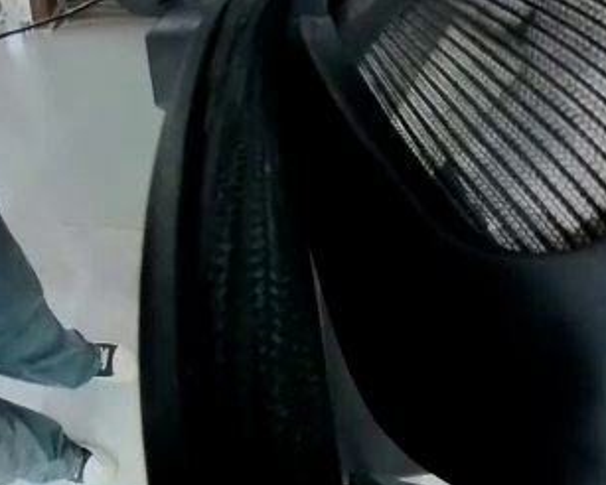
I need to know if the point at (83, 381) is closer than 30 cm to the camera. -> no
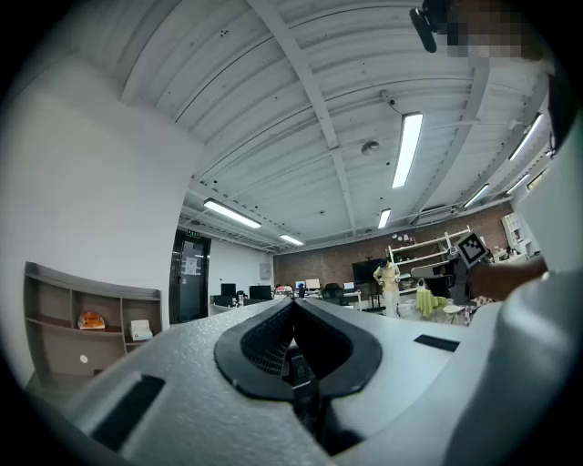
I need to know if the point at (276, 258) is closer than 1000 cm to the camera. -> yes
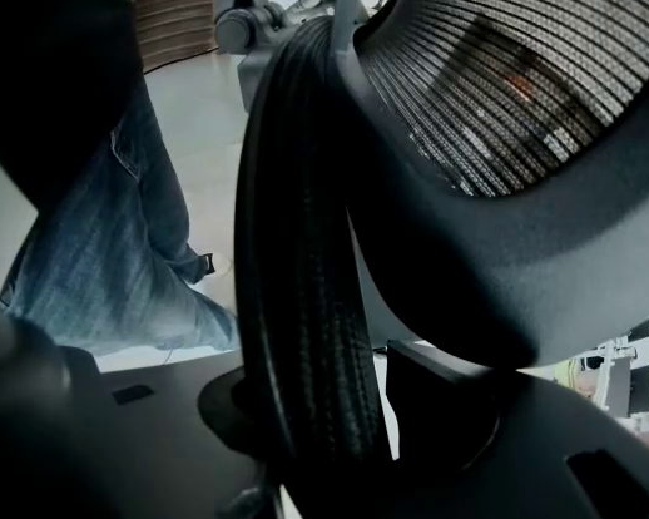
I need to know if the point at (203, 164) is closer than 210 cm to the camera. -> yes
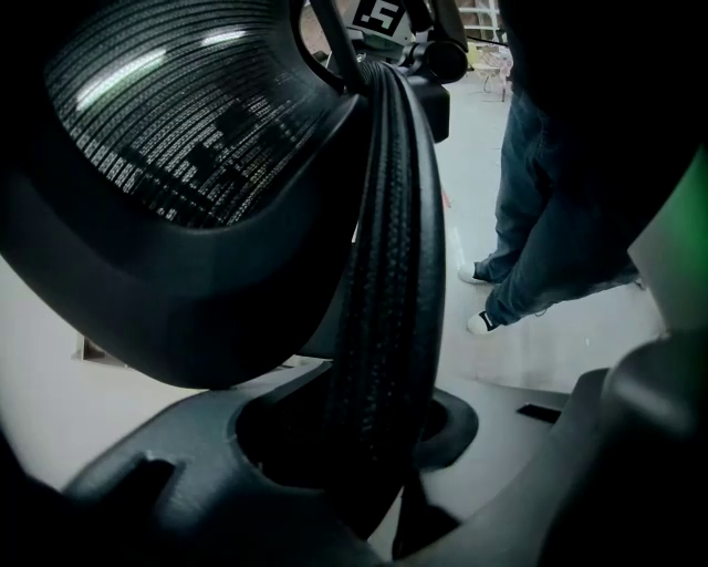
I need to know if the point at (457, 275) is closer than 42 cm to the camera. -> no
